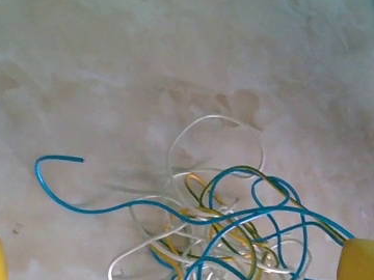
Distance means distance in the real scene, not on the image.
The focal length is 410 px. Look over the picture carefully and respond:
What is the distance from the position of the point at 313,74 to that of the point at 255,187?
109mm

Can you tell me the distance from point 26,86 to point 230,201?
142mm

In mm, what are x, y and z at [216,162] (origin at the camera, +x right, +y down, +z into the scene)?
(18, 13, 257)

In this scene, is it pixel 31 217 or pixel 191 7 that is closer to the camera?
pixel 31 217

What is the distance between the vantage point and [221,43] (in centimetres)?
26.5

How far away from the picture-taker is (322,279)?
12.30 inches

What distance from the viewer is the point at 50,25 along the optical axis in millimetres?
196

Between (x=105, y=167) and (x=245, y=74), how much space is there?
4.74 inches

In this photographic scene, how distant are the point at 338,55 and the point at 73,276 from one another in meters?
0.27

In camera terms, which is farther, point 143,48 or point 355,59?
point 355,59

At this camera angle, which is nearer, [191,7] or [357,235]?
[191,7]

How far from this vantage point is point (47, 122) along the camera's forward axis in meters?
0.19

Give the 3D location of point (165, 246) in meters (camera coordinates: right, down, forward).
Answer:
(-0.012, 0.058, 0.230)

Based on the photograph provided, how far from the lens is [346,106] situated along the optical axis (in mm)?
347

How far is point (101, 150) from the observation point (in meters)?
0.21

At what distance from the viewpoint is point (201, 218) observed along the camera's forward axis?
24.2 centimetres

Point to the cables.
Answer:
(217, 251)

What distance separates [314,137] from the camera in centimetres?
31.8
